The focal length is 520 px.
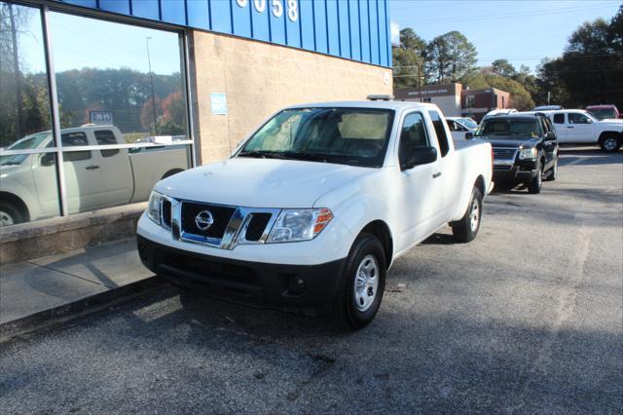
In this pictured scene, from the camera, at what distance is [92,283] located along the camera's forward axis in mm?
5090

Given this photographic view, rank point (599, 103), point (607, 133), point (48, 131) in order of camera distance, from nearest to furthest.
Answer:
point (48, 131)
point (607, 133)
point (599, 103)

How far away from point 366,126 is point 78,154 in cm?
427

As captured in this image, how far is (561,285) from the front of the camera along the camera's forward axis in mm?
5402

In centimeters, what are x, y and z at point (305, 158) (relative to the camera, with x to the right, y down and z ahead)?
(-6, -45, 468)

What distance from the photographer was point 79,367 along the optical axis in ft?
11.9

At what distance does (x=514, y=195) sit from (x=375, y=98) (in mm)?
6897

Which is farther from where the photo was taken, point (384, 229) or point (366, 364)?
point (384, 229)

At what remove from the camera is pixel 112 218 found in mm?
6773

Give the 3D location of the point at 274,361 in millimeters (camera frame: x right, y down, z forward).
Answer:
(-259, 1096, 3664)

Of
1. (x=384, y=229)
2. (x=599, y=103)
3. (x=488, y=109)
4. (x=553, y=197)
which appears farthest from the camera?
(x=488, y=109)

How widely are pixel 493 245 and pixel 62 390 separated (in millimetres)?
5574

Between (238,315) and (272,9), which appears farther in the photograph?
(272,9)

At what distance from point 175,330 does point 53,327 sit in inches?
42.5

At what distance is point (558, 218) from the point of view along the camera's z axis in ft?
29.6

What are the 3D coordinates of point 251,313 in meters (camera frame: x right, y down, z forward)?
(-0.53, 0.93, 4.56)

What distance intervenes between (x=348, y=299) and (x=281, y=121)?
7.74 feet

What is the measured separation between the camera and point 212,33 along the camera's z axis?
28.8 feet

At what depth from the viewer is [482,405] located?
123 inches

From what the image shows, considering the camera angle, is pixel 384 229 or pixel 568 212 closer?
pixel 384 229

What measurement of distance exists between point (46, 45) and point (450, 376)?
624cm

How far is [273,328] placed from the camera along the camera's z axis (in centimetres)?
424

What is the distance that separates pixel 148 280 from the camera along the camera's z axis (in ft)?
17.3
